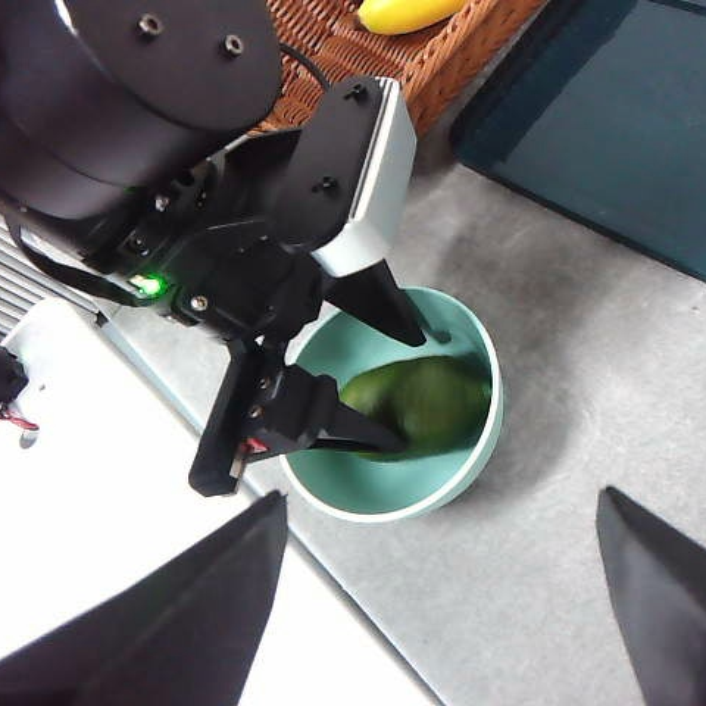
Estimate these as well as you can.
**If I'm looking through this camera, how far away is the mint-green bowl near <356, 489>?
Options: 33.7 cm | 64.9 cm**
33.7 cm

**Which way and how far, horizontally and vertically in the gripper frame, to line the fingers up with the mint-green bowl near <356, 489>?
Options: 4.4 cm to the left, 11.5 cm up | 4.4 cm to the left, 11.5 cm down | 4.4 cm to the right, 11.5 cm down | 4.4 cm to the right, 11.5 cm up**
4.4 cm to the left, 11.5 cm down

